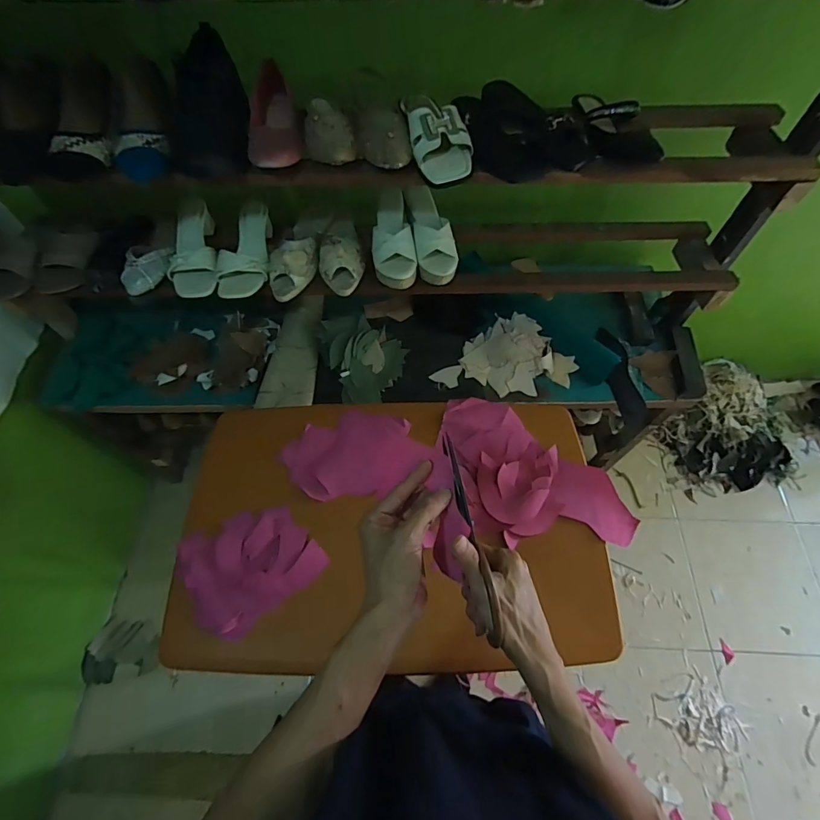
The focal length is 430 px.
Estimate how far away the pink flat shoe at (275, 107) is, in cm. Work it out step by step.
Edge pixels: (272, 58), (272, 169)
Real span parallel to the image plane: about 17.1 cm
Span in the image = 169 - 58 = 111 px
Distance from the camera = focal length * real span / span in the image = 430 * 17.1 / 111 = 66.2 cm
